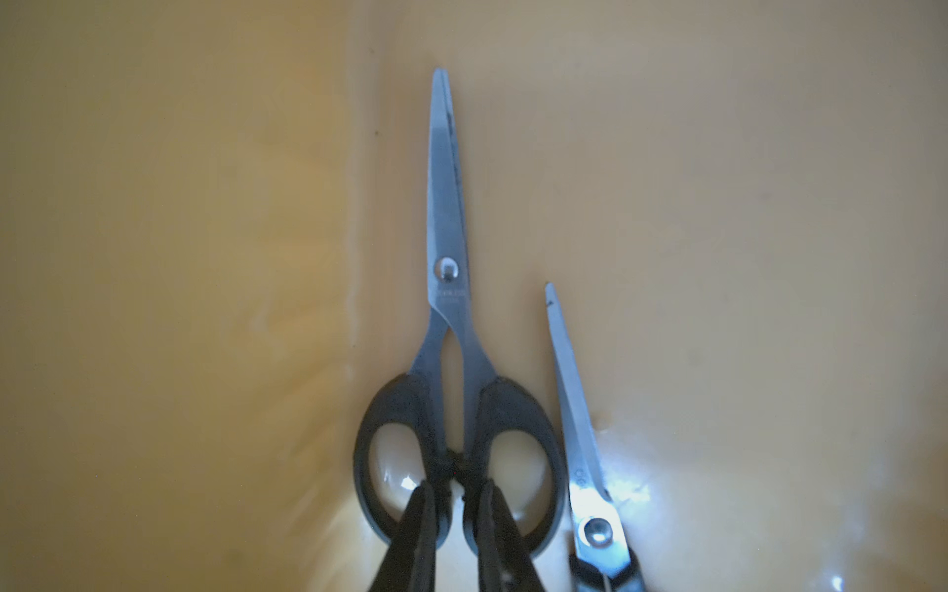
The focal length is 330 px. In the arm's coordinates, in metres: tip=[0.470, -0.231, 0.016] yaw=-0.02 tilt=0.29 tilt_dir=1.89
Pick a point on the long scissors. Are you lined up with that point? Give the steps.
Long scissors: pixel (604, 562)
Going straight down, the gripper lands at: (465, 477)
Offset right in the image: about 0.042 m
Offset up in the image: about -0.022 m
Image right, in the arm's axes = (cos(yaw), sin(yaw)) = (cos(-0.02), sin(-0.02)) = (1.000, -0.020)
Image up, in the arm's axes = (-sin(yaw), cos(yaw)) = (0.020, 1.000)
Move = offset right * image right + offset up * image up = 0.042 * (1.000, -0.020) + (-0.022) * (0.020, 1.000) = (0.042, -0.023) m
Target = tip + move = (0.470, -0.231) + (0.042, -0.023) = (0.512, -0.254) m
Length of the move = sqrt(0.042^2 + (-0.023)^2) = 0.048 m
Lined up (within 0.02 m)? 0.048 >= 0.02, so no
